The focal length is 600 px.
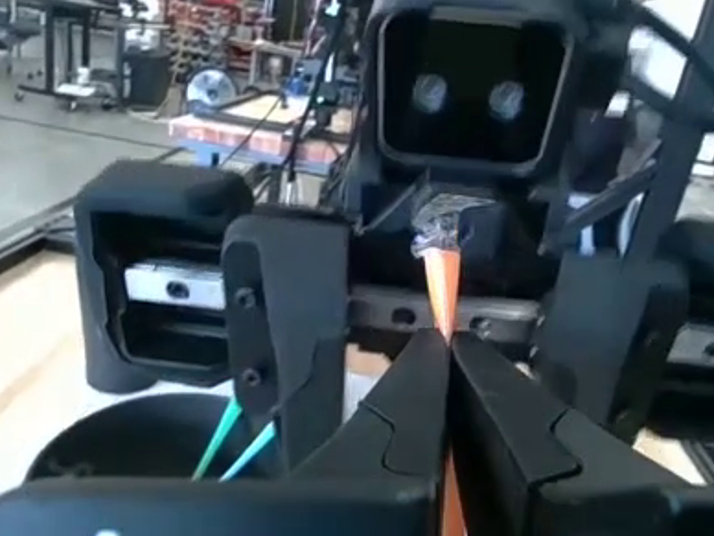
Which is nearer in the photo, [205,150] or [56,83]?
[205,150]

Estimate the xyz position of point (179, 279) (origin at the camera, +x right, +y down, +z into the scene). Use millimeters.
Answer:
(-48, 3, 167)

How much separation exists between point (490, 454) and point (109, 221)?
13.0 centimetres

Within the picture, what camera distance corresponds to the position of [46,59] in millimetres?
4849

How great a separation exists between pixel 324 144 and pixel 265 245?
5.701ft

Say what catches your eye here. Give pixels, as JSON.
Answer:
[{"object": "orange-handled utensil", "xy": [440, 282]}, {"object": "orange handle", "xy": [444, 321]}]

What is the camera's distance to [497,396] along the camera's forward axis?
78mm

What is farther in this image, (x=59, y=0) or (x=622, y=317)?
(x=59, y=0)

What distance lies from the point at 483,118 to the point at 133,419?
1.078 ft

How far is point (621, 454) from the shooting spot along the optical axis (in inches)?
2.44

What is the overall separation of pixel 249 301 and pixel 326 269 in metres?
0.022

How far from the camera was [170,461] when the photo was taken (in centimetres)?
40.0

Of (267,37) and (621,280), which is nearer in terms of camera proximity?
(621,280)

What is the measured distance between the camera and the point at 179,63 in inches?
193.90

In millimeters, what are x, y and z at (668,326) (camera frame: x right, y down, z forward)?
(75, 14, 138)

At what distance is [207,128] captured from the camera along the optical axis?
1.847 metres

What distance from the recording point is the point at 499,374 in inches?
3.33

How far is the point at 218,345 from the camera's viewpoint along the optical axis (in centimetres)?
17.5
